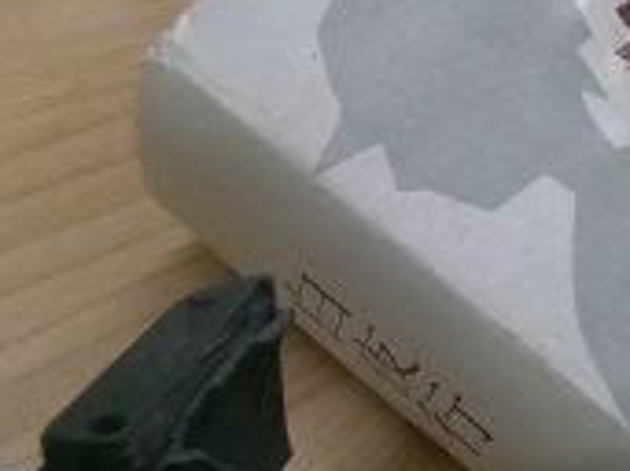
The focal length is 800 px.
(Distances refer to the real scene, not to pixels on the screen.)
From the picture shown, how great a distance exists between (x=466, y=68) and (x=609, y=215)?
0.029m

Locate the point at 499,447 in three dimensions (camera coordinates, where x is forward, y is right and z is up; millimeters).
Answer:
(124, 29, -34)

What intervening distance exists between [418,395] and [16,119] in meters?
0.103

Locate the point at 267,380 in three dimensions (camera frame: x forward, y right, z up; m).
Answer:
(0.088, -0.005, -0.016)

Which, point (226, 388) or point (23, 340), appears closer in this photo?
point (226, 388)

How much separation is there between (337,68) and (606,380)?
5.9cm

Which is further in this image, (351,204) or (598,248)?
(351,204)

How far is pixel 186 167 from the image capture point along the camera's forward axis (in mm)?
143

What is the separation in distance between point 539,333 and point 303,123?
0.045 meters

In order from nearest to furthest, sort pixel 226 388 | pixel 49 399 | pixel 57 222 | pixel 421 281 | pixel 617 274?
pixel 226 388, pixel 617 274, pixel 421 281, pixel 49 399, pixel 57 222

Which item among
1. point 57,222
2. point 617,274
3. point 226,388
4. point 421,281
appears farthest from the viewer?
point 57,222

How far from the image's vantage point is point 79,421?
0.069 meters

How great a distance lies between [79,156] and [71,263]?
27mm

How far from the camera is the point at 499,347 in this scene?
0.380 feet

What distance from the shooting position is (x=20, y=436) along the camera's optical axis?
0.137m

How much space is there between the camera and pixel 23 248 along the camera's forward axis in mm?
160

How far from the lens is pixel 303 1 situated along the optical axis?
120mm

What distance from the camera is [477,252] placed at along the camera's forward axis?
10.7cm

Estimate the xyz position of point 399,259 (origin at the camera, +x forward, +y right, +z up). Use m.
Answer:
(0.122, 0.013, -0.004)

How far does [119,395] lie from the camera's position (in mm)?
72

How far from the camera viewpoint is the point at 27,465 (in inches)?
5.28

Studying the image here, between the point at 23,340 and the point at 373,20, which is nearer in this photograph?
the point at 373,20
